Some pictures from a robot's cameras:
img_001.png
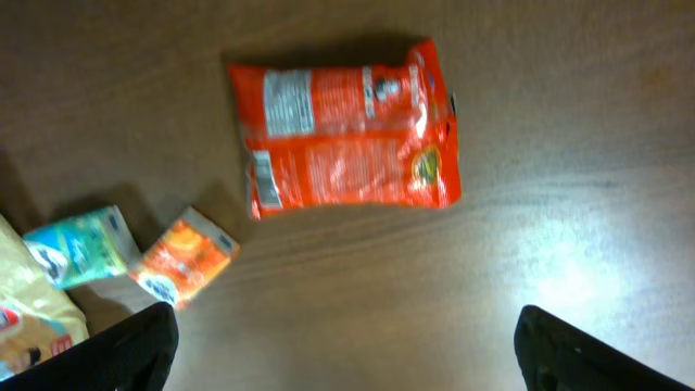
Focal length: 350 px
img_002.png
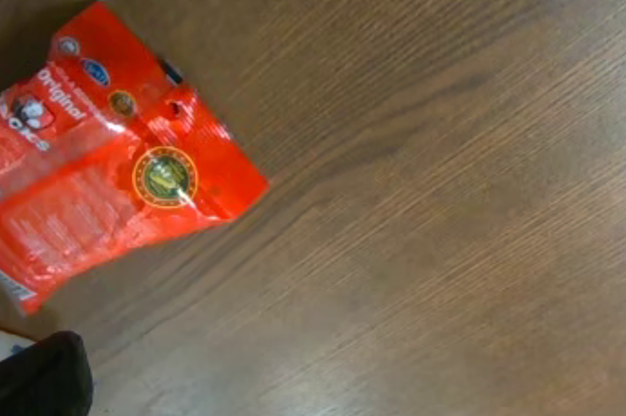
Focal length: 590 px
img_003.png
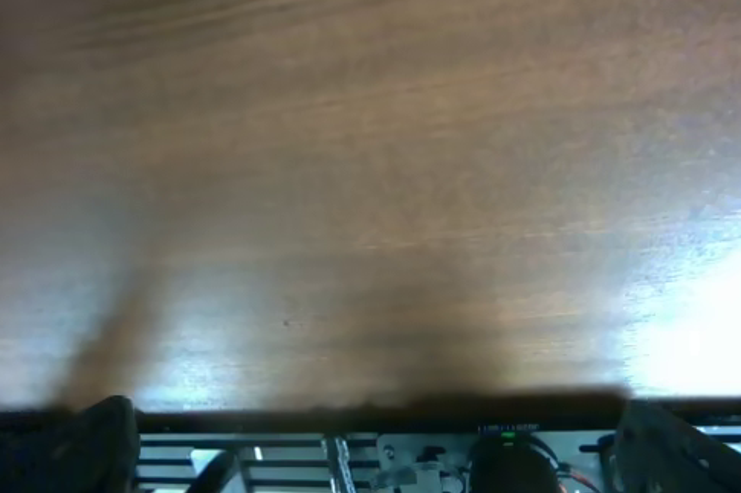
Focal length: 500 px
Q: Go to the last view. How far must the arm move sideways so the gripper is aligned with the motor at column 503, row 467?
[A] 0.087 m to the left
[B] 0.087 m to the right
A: [B]
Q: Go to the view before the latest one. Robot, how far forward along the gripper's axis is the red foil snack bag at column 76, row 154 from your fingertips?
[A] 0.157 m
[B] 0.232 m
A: [A]
